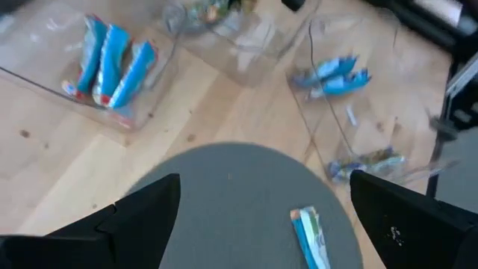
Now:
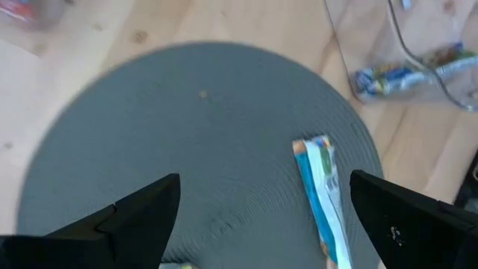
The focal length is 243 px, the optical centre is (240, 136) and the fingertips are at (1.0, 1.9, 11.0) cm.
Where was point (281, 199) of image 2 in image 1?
[284, 256]
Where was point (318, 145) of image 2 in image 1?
[308, 213]
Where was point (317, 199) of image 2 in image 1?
[310, 253]
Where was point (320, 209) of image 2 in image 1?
[313, 262]
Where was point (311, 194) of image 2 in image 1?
[306, 250]
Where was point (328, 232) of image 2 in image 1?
out of view
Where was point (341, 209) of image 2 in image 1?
[328, 261]
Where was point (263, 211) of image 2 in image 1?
[271, 266]
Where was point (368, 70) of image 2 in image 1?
[336, 162]
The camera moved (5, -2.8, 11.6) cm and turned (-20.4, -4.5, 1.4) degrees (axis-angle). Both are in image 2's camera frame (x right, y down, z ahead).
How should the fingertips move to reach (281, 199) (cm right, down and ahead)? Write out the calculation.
Match in image 1: (284, 256)
Lens distortion: small
Without the rotation = (284, 256) rotated by (20.4, 4.5, -1.4) degrees = (300, 161)
Shift in y = 161 - 199 = -38 px
Pixels from centre = 161 - 136 = 25 px
Depth = (focal length · move down - pixels from centre · move ahead) / shift = (243 · (-2.8) - 25 · 11.6) / (-38) = (-680.4 - 290) / (-38) = -970.4 / (-38) = 25.5 cm
Right of the camera = (x - centre x) · depth / focal length = (281 - 240) · 25.5 / 243 = 4.3 cm
Down from the camera = (y - centre y) · depth / focal length = (199 - 136) · 25.5 / 243 = 6.6 cm
From the fingertips = (right, down, depth) - fingertips = (4.3, 6.6, 25.5) - (1.0, 1.9, 11.0) = (3.3, 4.7, 14.5) cm
If I closed now, would that point be between the fingertips? no
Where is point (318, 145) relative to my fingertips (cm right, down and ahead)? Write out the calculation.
Match in image 1: (308, 213)
Lens distortion: small
Without the rotation = (308, 213) rotated by (20.4, 4.5, -1.4) degrees = (326, 123)
Shift in y = 123 - 145 = -22 px
Pixels from centre = 123 - 136 = -13 px
Depth = (focal length · move down - pixels from centre · move ahead) / shift = (243 · (-2.8) - (-13) · 11.6) / (-22) = (-680.4 - (-150.8)) / (-22) = -529.6 / (-22) = 24.1 cm
Right of the camera = (x - centre x) · depth / focal length = (318 - 240) · 24.1 / 243 = 7.7 cm
Down from the camera = (y - centre y) · depth / focal length = (145 - 136) · 24.1 / 243 = 0.9 cm
From the fingertips = (right, down, depth) - fingertips = (7.7, 0.9, 24.1) - (1.0, 1.9, 11.0) = (6.7, -1.0, 13.1) cm
If I closed now, would that point be between the fingertips? no
